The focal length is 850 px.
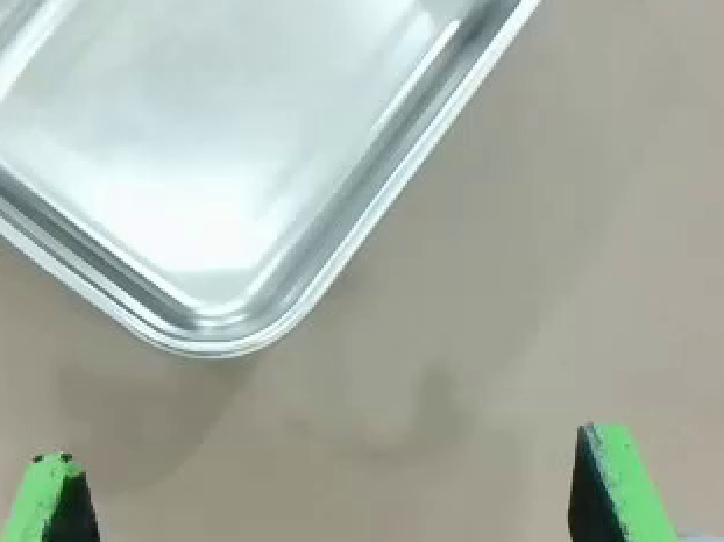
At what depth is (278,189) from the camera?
0.830 ft

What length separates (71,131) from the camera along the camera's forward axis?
0.24m

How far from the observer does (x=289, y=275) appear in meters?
0.24

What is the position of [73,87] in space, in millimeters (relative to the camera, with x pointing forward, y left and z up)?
(245, 88, 56)

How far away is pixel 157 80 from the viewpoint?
250 millimetres

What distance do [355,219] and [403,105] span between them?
0.194 feet

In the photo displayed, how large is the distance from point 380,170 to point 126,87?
0.08m

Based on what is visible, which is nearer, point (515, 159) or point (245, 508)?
point (245, 508)

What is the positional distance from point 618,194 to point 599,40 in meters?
0.06

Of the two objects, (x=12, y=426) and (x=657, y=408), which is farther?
(x=657, y=408)

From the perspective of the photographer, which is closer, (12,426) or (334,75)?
(12,426)

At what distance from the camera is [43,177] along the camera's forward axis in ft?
0.79

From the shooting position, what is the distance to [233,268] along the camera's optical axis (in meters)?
0.25

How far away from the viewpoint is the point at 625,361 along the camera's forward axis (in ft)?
0.88

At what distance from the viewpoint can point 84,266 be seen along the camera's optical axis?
0.715ft

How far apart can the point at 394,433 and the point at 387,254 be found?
55 mm

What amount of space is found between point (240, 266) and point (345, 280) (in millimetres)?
32

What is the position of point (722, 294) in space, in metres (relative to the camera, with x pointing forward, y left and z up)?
(0.279, -0.127, -0.008)

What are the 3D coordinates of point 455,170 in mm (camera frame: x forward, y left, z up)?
(265, -29, 32)

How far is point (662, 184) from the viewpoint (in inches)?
10.98

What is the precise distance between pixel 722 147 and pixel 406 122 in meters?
0.12
